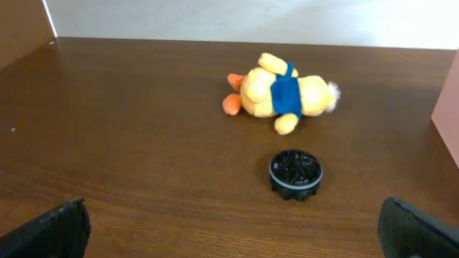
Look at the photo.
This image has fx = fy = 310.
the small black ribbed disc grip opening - 5 cm.
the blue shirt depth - 37 cm.
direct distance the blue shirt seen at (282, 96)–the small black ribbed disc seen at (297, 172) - 10 cm.
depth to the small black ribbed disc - 30 cm.
